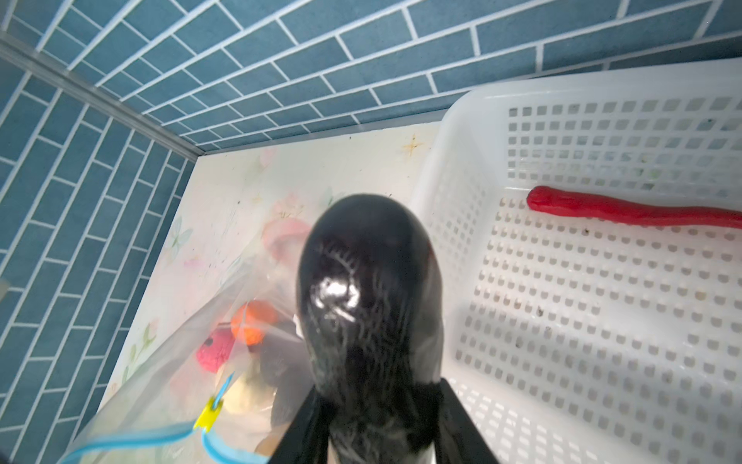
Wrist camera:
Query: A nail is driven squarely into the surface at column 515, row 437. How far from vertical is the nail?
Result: Approximately 75 degrees.
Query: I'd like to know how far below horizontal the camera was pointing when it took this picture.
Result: Approximately 53 degrees.
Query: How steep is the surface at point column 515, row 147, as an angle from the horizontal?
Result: Approximately 79 degrees.
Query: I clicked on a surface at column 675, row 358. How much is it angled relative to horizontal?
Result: Approximately 2 degrees.
